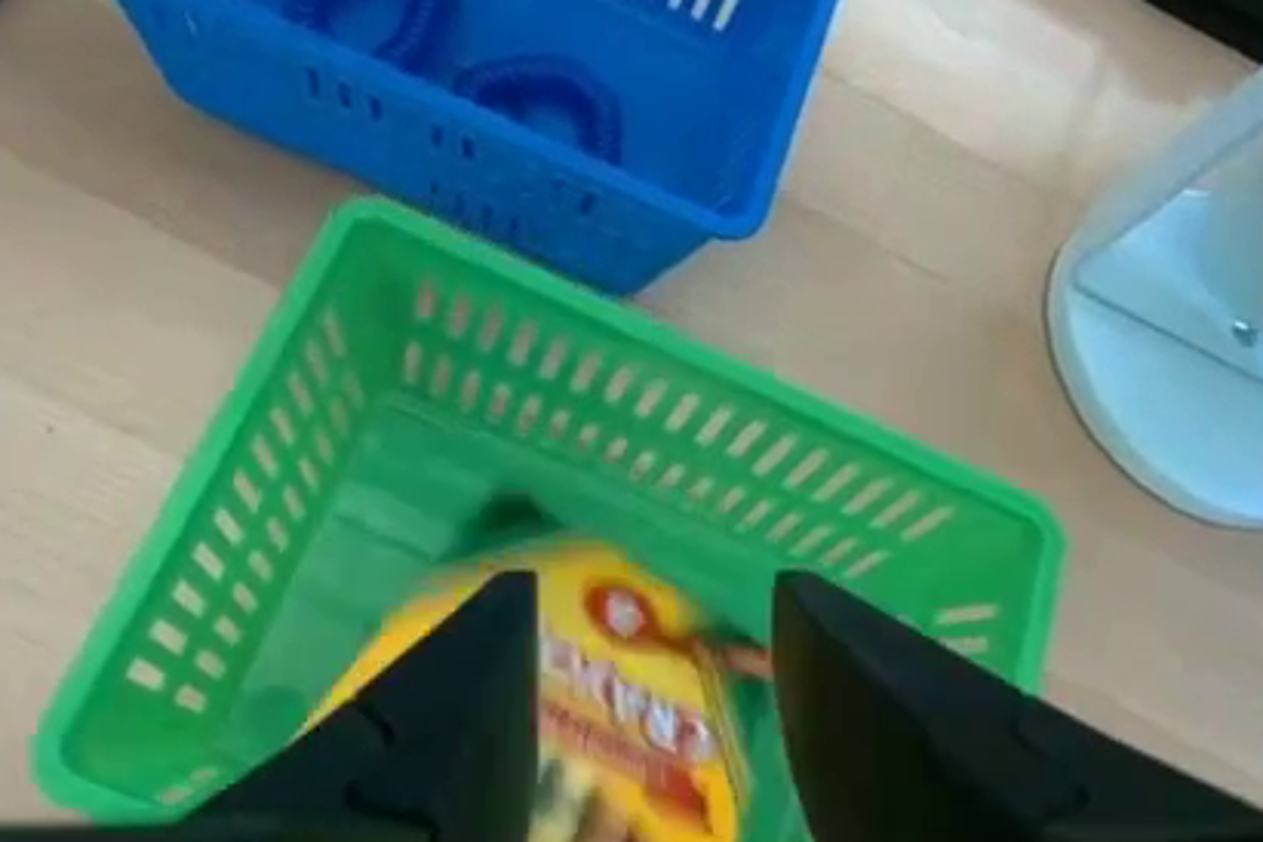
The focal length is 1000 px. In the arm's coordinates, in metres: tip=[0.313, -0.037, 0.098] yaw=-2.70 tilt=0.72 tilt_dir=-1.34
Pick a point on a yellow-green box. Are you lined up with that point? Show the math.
Yellow-green box: at (625, 729)
Where the gripper would land if lowered vertically: (559, 683)
Error right in the image: about 0.011 m
Error up in the image: about -0.007 m
Image right, in the arm's axes = (cos(yaw), sin(yaw)) = (cos(-2.70), sin(-2.70)) = (-0.904, -0.427)
Image up, in the arm's axes = (-sin(yaw), cos(yaw)) = (0.427, -0.904)
Move = error right * image right + error up * image up = 0.011 * (-0.904, -0.427) + (-0.007) * (0.427, -0.904) = (-0.013, 0.002) m
Target = tip + move = (0.313, -0.037) + (-0.013, 0.002) = (0.300, -0.035) m
Length of the move = sqrt((-0.013)^2 + 0.002^2) = 0.013 m
Lined up (within 0.02 m)? 0.013 < 0.02, so yes
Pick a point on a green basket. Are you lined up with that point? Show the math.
Green basket: at (364, 425)
Where the gripper would land if lowered vertically: (559, 683)
Error right in the image: about -0.039 m
Error up in the image: about 0.060 m
Image right, in the arm's axes = (cos(yaw), sin(yaw)) = (cos(-2.70), sin(-2.70)) = (-0.904, -0.427)
Image up, in the arm's axes = (-sin(yaw), cos(yaw)) = (0.427, -0.904)
Move = error right * image right + error up * image up = -0.039 * (-0.904, -0.427) + 0.060 * (0.427, -0.904) = (0.061, -0.038) m
Target = tip + move = (0.313, -0.037) + (0.061, -0.038) = (0.374, -0.075) m
Length of the move = sqrt(0.061^2 + (-0.038)^2) = 0.072 m
Lined up (within 0.02 m)? 0.072 >= 0.02, so no
